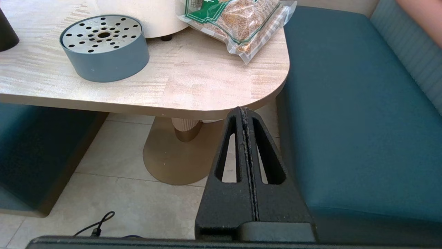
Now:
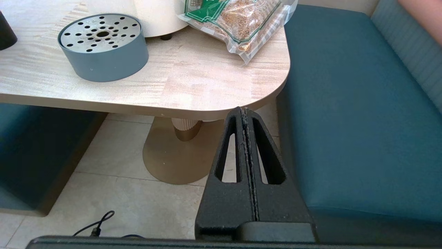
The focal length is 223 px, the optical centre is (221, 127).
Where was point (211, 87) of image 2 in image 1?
[212, 87]
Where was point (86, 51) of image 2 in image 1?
[87, 51]
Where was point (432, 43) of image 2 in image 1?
[431, 43]
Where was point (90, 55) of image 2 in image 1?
[91, 56]
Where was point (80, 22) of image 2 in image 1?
[82, 24]
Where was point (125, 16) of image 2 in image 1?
[126, 17]
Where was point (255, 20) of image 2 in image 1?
[255, 21]
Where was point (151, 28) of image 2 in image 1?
[152, 29]
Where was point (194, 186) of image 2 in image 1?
[194, 186]
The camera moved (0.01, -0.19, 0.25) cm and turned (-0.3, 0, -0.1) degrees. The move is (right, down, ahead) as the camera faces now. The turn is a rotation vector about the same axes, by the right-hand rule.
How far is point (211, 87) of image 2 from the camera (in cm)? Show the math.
In image 1: (212, 87)
Lens distortion: small
Corrected for the turn = (212, 87) rotated by (0.3, 0, 0.1) degrees = (212, 86)
Disparity in x = 212 - 211 = 1 px, too small to triangulate
Depth by eye ≈ 32.4 cm
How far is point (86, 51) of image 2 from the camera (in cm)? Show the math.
In image 1: (87, 51)
Lens distortion: small
Corrected for the turn = (87, 51) rotated by (0.3, 0, 0.1) degrees = (87, 49)
Disparity in y = 49 - 51 = -2 px, too small to triangulate
Depth by eye ≈ 30.2 cm
